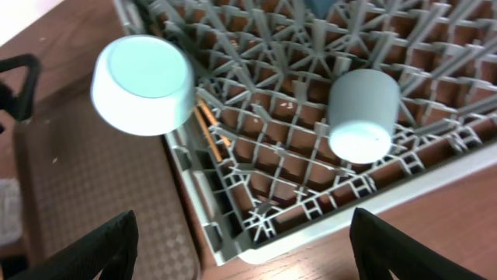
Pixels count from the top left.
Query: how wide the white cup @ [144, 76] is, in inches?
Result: 4.1 inches
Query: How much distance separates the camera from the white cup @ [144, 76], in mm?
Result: 262 millimeters
